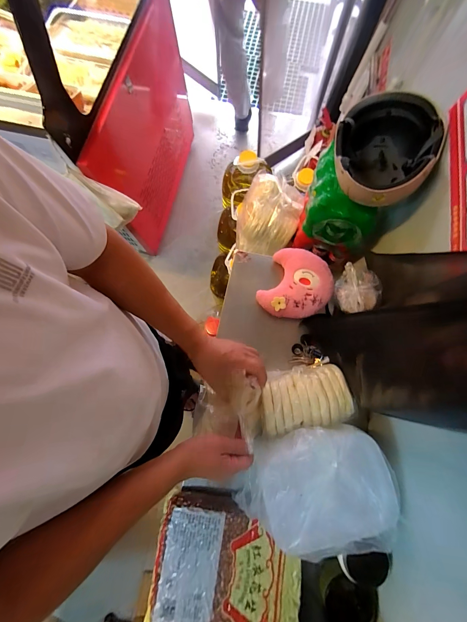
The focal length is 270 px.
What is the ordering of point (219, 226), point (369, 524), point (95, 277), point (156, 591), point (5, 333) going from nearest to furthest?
point (5, 333) < point (95, 277) < point (369, 524) < point (156, 591) < point (219, 226)

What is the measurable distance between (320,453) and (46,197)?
0.53m

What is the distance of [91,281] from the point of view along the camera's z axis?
0.41 metres

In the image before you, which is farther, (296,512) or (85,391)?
(296,512)

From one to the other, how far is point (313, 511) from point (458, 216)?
56.9 centimetres

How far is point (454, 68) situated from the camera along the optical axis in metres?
0.67

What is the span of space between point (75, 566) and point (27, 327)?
32.8 cm

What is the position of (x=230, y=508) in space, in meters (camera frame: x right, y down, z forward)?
(-0.003, 0.401, 0.591)

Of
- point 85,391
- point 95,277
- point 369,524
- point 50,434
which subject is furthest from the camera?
point 369,524

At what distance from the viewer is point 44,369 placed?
254 millimetres

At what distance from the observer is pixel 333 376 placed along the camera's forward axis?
0.57m

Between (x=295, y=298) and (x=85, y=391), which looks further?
(x=295, y=298)

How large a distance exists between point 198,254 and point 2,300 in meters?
1.58

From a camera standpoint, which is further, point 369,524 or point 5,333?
point 369,524

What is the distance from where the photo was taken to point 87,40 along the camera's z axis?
0.98m

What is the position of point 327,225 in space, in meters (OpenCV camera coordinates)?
(0.267, -0.244, 0.736)

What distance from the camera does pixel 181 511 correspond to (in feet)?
1.91

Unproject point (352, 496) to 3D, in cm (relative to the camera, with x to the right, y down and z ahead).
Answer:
(20.1, 30.5, 47.0)

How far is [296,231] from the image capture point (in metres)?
0.94

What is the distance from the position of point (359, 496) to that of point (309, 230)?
640mm

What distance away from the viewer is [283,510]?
0.47m

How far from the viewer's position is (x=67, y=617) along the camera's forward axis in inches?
51.68

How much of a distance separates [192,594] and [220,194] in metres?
1.73
